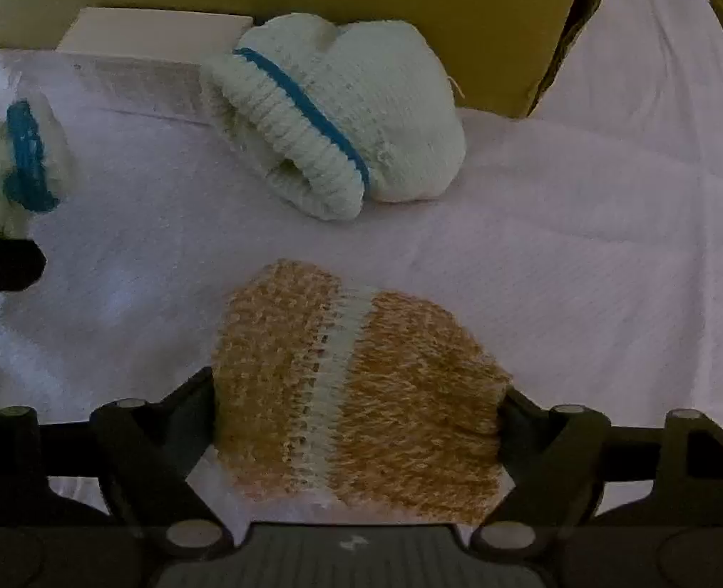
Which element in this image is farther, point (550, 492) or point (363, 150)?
point (363, 150)

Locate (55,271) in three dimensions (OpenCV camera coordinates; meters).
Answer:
(-0.115, -0.007, 0.177)

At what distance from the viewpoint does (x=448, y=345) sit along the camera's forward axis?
12.5 centimetres

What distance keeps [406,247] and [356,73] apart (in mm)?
61

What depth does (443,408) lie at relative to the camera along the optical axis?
0.388ft

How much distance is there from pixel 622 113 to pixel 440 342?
15.7 cm

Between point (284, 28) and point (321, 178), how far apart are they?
0.173 ft

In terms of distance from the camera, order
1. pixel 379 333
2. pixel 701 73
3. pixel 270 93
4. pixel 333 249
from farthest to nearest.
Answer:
1. pixel 701 73
2. pixel 333 249
3. pixel 270 93
4. pixel 379 333

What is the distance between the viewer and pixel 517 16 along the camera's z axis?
0.15 metres

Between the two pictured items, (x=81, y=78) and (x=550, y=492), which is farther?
(x=81, y=78)

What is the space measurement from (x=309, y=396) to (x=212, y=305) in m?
0.07

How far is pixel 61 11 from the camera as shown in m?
0.19

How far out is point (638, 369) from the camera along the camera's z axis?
16.9 centimetres

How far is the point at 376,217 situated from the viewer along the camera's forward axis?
0.19m

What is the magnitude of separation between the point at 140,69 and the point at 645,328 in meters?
0.21

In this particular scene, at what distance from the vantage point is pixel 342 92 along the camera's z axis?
157mm

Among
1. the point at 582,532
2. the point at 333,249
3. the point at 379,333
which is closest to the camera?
the point at 582,532

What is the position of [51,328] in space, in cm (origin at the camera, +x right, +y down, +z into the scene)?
(-11.2, 1.4, 16.9)

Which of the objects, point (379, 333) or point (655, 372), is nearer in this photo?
point (379, 333)

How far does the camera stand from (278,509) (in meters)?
0.15

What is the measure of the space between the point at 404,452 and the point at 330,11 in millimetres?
143

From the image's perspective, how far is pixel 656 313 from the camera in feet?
0.58

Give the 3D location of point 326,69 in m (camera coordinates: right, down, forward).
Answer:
(-0.011, -0.070, 0.155)
